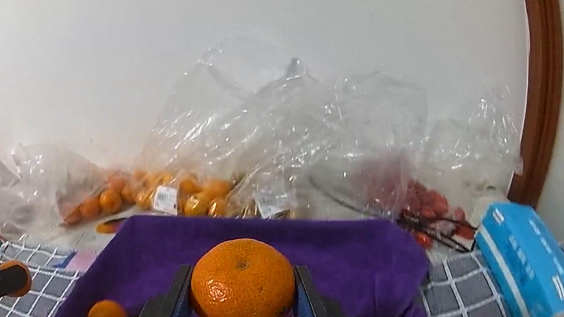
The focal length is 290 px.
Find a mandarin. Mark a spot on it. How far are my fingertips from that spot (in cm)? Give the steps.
Where the fingertips would meet: pixel (245, 279), depth ≈ 12.9 cm
Mandarin: pixel (242, 288), depth ≈ 9.5 cm
Forward = object depth - fingertip depth = 9.5 - 12.9 = -3.4 cm
Right of the fingertips ≈ -0.1 cm
Down from the fingertips ≈ -0.6 cm
Straight-line distance = sqrt(forward^2 + right^2 + down^2) = sqrt((-3.4)^2 + (-0.1)^2 + (-0.6)^2) = 3.5 cm
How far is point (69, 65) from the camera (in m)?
0.433
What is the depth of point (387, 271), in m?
0.251
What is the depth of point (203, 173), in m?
0.406
